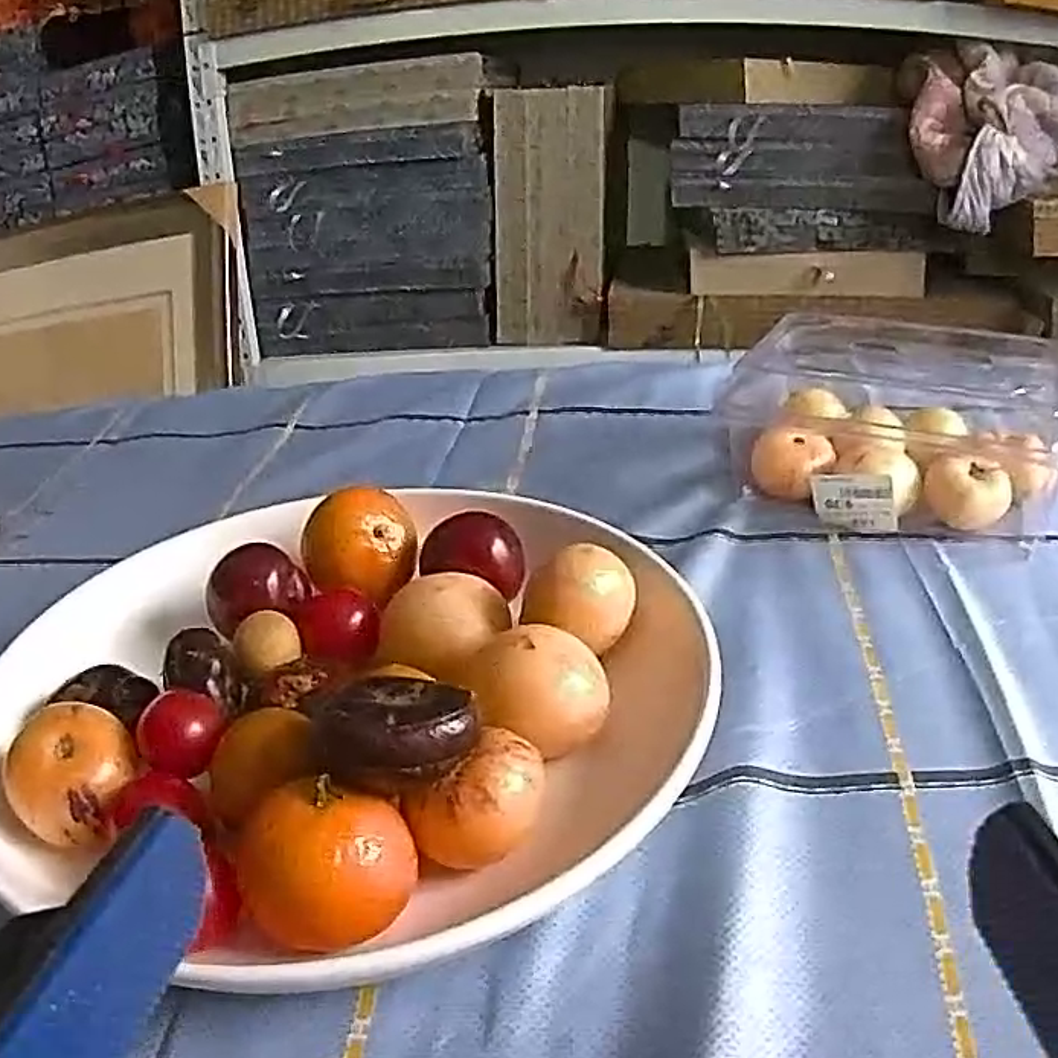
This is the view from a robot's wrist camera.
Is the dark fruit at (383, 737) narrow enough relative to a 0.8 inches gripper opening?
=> no
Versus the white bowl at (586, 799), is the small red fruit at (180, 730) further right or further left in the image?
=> left
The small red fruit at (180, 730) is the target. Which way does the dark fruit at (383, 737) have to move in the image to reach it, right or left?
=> left
